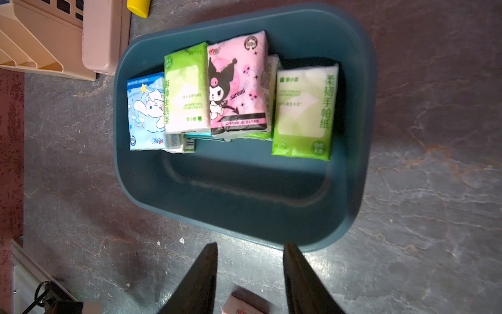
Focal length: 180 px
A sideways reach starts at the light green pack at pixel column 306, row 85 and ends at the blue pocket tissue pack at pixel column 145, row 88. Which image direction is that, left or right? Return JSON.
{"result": "left"}

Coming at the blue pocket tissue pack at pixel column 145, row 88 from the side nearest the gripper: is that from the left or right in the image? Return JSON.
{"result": "right"}

